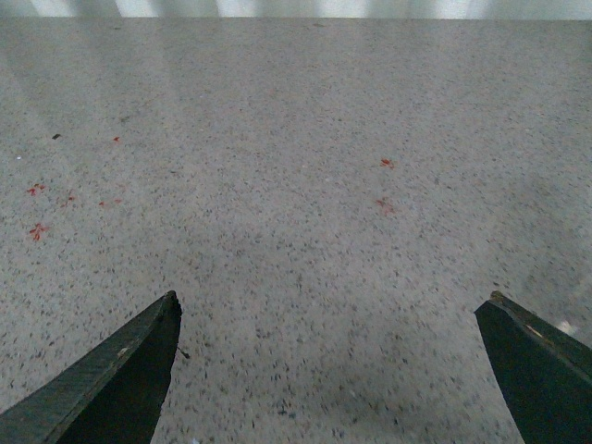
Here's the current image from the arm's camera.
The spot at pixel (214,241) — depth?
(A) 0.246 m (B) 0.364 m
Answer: A
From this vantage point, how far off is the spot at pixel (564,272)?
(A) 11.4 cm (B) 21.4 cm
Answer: B
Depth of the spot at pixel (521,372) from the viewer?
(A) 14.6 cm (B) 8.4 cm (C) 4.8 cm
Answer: B
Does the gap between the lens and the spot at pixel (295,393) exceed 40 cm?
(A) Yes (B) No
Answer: B
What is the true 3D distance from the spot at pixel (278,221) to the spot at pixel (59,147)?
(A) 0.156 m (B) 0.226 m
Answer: B
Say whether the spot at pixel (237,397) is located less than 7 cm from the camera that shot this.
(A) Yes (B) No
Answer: B
